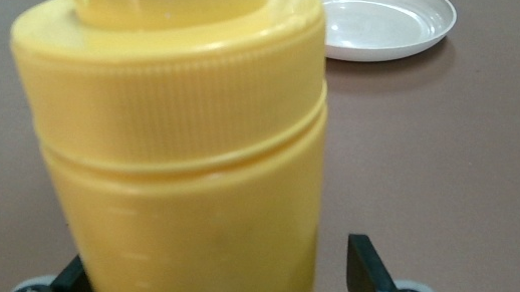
depth to the cream-white plate at (381, 18): 0.436 m
horizontal and vertical end effector correction for the cream-white plate at (381, 18): 0.148 m right and 0.120 m up
the yellow squeeze bottle above/below tool axis (wrist cam): 0.074 m up
the yellow squeeze bottle left-right offset relative to the gripper: 0.009 m left
